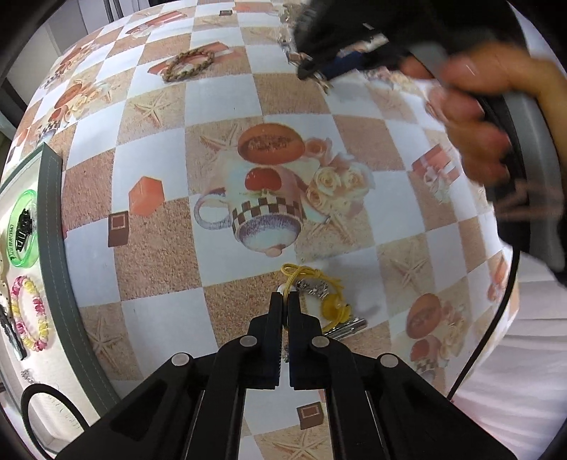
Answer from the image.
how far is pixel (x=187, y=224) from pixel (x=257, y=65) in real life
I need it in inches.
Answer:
7.4 in
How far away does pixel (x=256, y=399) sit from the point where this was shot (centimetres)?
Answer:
12.8 cm
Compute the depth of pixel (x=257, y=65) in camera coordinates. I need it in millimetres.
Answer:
180 mm
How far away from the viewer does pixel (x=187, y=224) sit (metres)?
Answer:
0.138 m
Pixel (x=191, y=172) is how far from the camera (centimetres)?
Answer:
14.4 cm
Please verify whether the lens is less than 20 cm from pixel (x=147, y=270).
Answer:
yes
